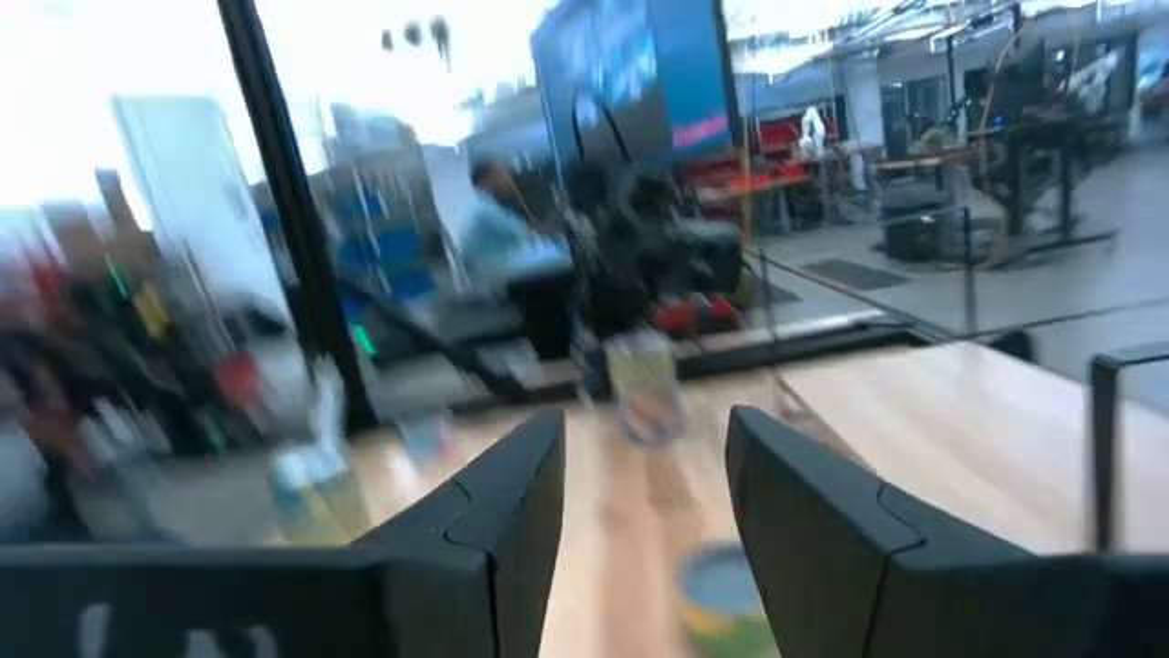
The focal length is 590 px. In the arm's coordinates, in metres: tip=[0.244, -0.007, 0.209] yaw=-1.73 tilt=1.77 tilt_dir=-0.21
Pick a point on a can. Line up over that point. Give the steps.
Can: pixel (720, 585)
Going straight down, the gripper lands: below the image
Offset right in the image ≈ 0.027 m
Offset up in the image ≈ 0.215 m
Image right, in the arm's axes = (cos(yaw), sin(yaw)) = (cos(-1.73), sin(-1.73)) = (-0.159, -0.987)
Image up, in the arm's axes = (-sin(yaw), cos(yaw)) = (0.987, -0.159)
Move = offset right × image right + offset up × image up = 0.027 × (-0.159, -0.987) + 0.215 × (0.987, -0.159) = (0.208, -0.061) m
Goal = tip + move = (0.244, -0.007) + (0.208, -0.061) = (0.452, -0.068) m
Length of the move = √(0.208² + (-0.061)²) = 0.217 m
Lined up before moving (within 0.02 m)? 0.217 ≥ 0.02, so no
